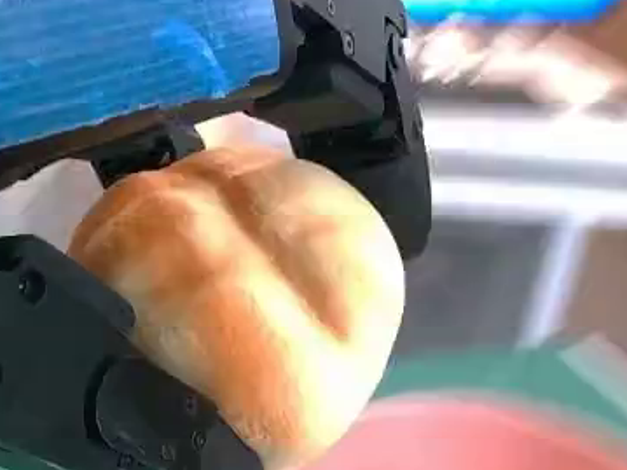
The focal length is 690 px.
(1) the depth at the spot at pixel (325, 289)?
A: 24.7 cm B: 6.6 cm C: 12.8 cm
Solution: C
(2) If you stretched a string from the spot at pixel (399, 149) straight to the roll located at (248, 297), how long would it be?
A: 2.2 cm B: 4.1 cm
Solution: B
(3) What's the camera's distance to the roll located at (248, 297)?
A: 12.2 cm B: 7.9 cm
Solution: A
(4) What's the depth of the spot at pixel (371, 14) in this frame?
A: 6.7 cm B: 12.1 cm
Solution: B
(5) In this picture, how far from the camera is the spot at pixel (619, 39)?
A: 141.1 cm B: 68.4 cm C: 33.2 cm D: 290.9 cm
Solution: D
